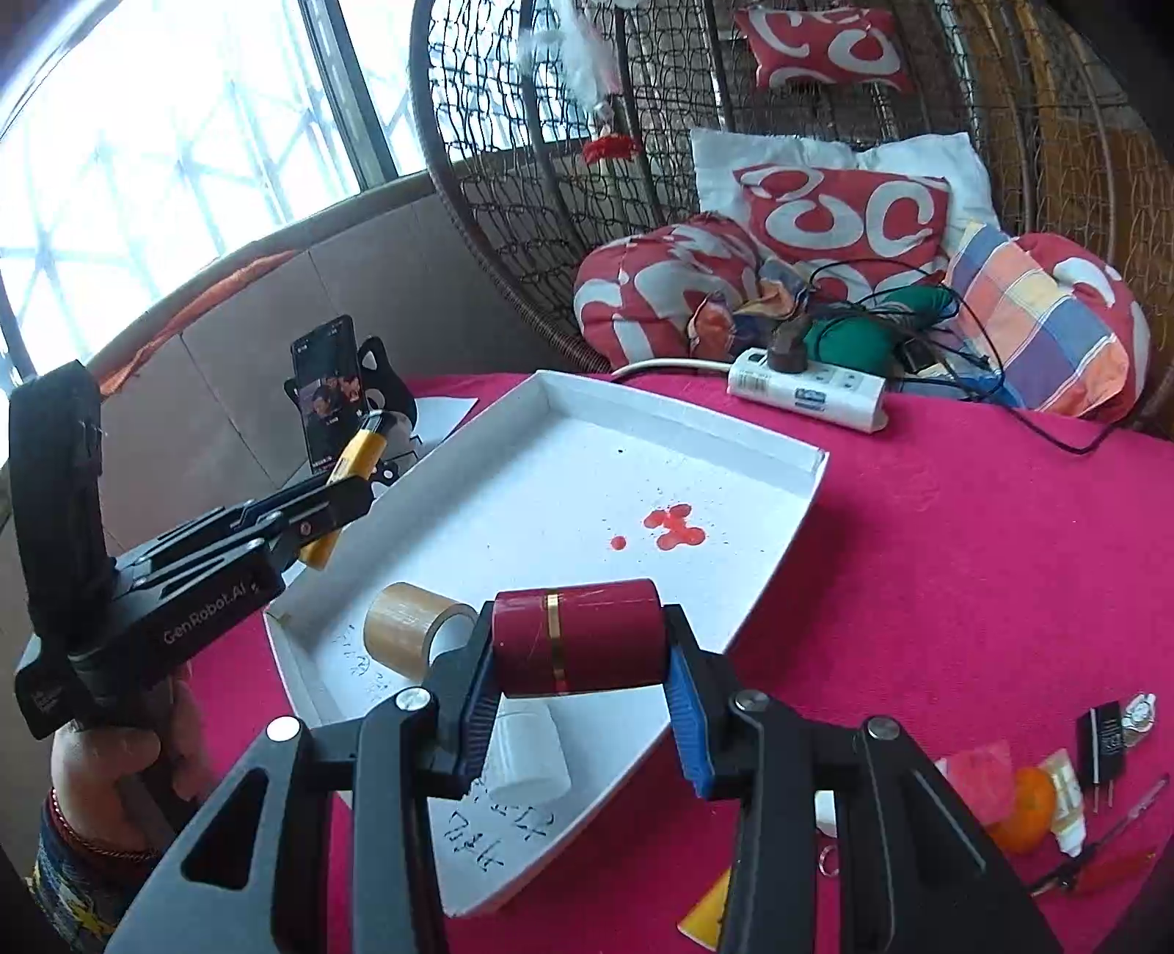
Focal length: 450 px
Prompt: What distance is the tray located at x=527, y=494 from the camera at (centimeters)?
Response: 33.1 centimeters

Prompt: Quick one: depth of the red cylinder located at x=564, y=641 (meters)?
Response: 0.102 meters

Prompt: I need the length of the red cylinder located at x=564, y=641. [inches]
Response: 1.6 inches

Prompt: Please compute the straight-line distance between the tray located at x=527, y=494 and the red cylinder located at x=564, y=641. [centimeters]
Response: 23.4 centimeters

